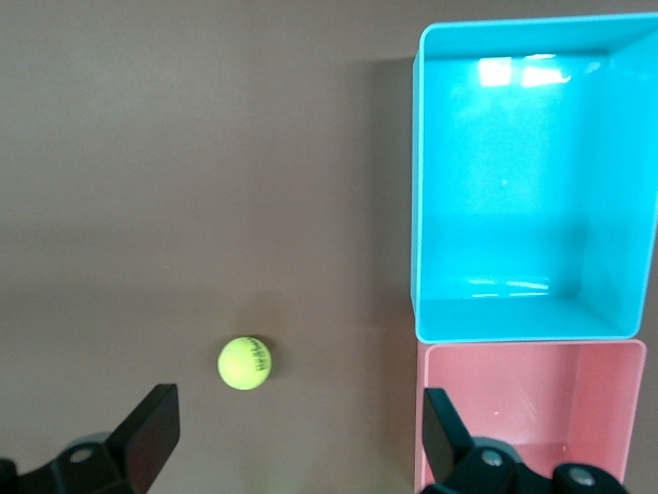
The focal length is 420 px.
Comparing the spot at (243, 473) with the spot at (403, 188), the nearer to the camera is the spot at (403, 188).
